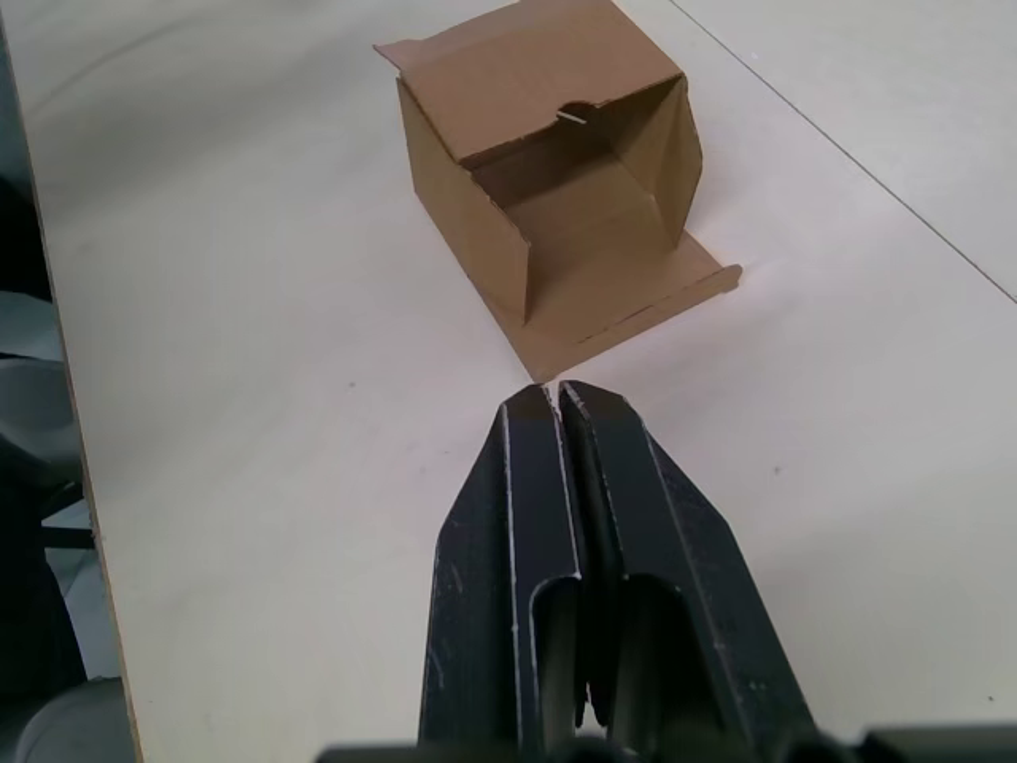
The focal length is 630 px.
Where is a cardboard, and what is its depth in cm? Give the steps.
Position in the image: (534, 215)
Edge pixels: (436, 222), (697, 136)
Size in the image = √((697 − 436)² + (222 − 136)²) = 275 px
True size ≈ 12.1 cm
Depth = focal length × true size / size in the image = 630 × 12.1 / 275 = 27.7 cm
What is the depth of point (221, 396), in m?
0.271
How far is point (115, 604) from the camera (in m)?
0.234
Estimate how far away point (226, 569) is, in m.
0.236
